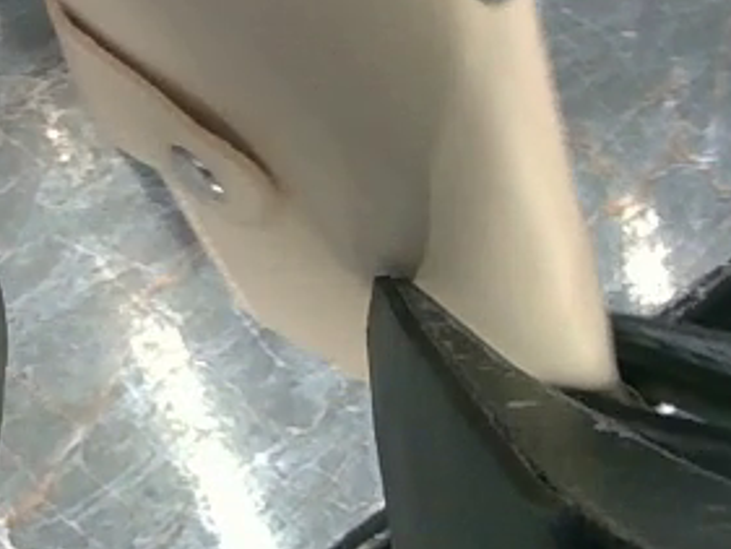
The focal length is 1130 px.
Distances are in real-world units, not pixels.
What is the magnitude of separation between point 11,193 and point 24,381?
1.44 inches

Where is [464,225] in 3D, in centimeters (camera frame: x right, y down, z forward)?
(1.0, -0.6, 12.6)

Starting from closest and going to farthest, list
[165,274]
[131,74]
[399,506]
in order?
[399,506] < [131,74] < [165,274]

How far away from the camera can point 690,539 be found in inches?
2.85

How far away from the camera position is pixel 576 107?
0.250 m

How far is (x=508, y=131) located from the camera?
113mm

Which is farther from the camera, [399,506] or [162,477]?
[162,477]

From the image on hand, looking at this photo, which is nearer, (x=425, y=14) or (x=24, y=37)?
(x=425, y=14)

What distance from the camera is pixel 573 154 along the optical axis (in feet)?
0.840

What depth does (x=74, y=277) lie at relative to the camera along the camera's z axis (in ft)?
0.623

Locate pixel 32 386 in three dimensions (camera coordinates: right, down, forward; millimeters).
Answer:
(-59, 20, 195)

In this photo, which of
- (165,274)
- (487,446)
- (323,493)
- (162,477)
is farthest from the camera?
(323,493)

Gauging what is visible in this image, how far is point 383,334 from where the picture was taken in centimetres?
13.5

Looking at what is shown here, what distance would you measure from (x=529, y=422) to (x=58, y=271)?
4.38 inches

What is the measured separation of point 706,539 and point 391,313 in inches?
2.48

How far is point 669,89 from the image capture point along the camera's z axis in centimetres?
26.6

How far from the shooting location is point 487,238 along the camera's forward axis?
0.412ft

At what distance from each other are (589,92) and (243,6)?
0.147m

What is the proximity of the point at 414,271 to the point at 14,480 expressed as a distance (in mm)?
101

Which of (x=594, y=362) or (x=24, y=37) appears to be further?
(x=24, y=37)

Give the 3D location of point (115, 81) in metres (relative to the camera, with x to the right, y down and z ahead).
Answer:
(-0.036, -0.027, 0.156)

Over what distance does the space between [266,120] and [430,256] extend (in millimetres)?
25

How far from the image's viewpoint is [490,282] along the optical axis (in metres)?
0.131
